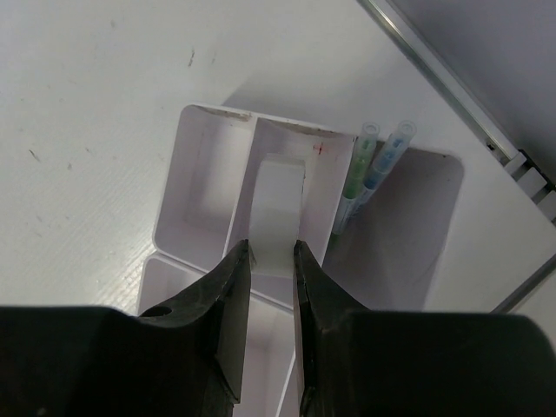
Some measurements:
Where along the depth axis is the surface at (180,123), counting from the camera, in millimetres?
204 millimetres
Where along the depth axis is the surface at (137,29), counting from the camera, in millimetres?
259 millimetres
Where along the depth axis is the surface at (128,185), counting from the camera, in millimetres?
274 millimetres
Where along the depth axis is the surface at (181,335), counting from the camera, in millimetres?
55 millimetres
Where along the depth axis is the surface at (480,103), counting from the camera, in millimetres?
291 millimetres
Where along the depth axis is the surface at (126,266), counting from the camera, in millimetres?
283 millimetres
